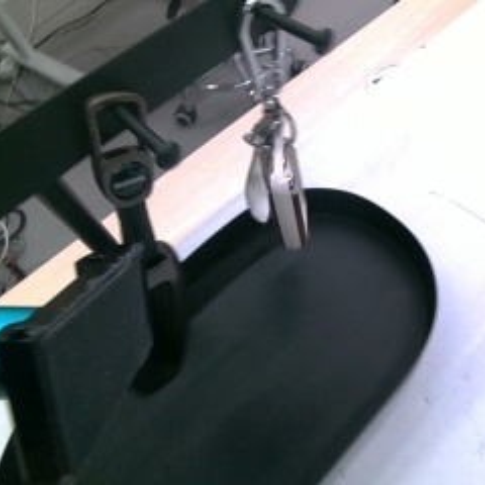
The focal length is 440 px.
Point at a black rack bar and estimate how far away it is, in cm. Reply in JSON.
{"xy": [15, 164], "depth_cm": 14.0}
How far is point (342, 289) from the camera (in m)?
0.30
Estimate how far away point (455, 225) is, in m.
0.32
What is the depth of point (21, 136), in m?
0.14
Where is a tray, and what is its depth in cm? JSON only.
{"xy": [368, 334], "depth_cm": 28.6}
